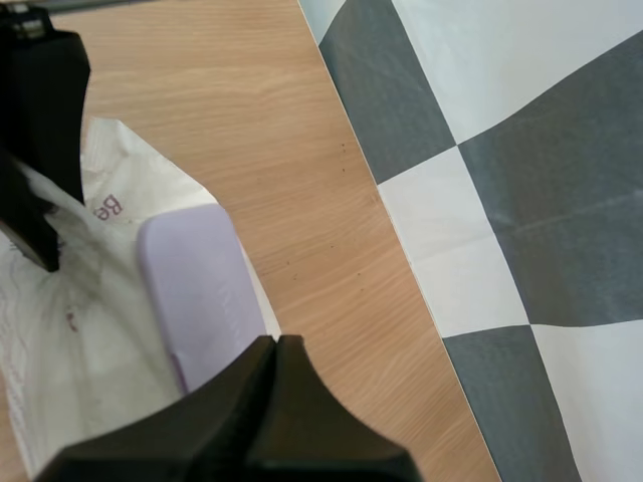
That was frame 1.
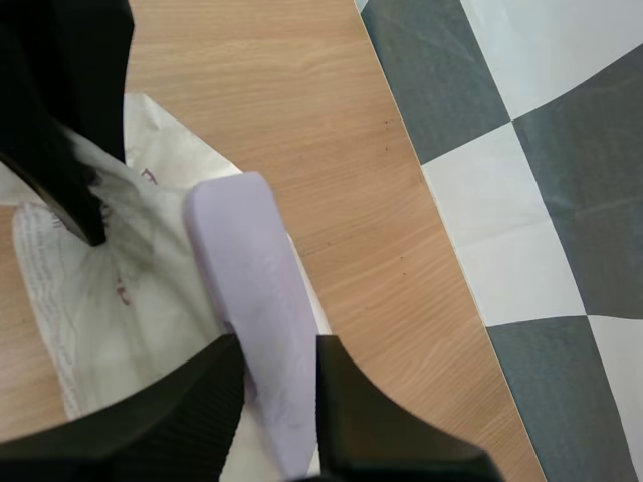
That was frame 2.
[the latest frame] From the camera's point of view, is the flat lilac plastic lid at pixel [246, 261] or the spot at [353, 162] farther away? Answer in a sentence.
It's the spot at [353, 162].

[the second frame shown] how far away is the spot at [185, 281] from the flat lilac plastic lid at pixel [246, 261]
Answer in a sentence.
That's roughly 0.8 inches.

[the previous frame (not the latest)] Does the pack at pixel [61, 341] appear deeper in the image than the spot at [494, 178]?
no

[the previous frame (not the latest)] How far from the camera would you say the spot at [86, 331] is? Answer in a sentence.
The depth is 5.3 inches.

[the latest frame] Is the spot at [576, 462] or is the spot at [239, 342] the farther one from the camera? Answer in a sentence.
The spot at [576, 462] is the more distant one.

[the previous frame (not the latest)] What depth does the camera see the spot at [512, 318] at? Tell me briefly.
Maybe 12.4 inches.

